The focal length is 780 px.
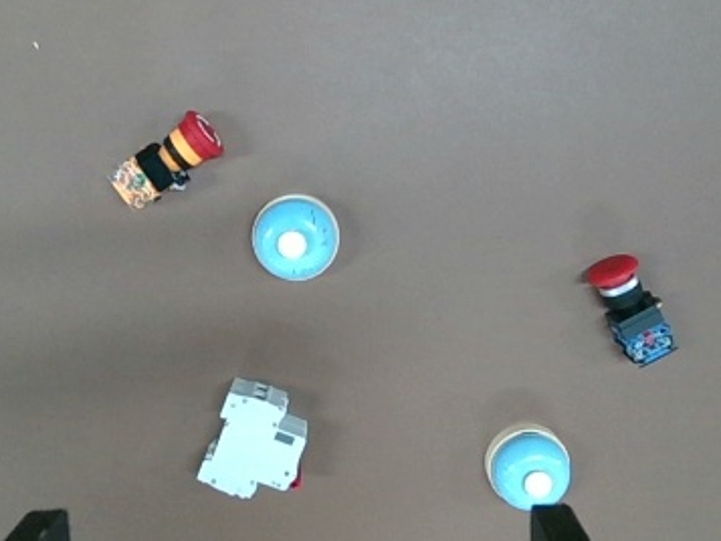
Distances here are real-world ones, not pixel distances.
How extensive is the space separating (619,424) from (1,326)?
48.3 cm

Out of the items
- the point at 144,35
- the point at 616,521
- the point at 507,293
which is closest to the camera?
the point at 144,35

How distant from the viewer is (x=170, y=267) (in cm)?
58.6

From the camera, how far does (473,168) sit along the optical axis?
0.576 metres

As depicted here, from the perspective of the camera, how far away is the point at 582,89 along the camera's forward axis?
56.6 centimetres

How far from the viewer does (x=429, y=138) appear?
0.571 m

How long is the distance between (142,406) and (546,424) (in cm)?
31.4

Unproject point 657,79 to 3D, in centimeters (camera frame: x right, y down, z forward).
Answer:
(21.7, -13.9, 56.5)

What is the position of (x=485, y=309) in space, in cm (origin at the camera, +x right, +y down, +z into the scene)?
(9.5, 2.9, 59.8)

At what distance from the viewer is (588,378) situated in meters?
0.610

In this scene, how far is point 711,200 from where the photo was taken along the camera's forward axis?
1.915 feet

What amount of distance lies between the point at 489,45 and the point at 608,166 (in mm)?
126

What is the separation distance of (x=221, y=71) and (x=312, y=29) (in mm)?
72

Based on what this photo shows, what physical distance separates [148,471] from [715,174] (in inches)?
19.28

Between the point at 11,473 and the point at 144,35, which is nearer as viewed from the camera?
the point at 144,35

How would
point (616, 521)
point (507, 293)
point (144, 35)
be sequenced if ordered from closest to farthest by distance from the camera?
point (144, 35)
point (507, 293)
point (616, 521)

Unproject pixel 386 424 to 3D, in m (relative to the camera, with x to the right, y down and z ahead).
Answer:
(0.020, 0.120, 0.615)

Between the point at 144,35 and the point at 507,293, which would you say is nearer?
the point at 144,35

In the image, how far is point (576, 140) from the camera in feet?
1.881

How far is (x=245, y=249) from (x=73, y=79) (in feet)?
0.573

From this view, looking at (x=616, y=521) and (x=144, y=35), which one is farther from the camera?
(x=616, y=521)

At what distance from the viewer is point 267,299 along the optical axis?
1.945 feet

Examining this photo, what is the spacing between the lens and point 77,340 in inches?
23.44
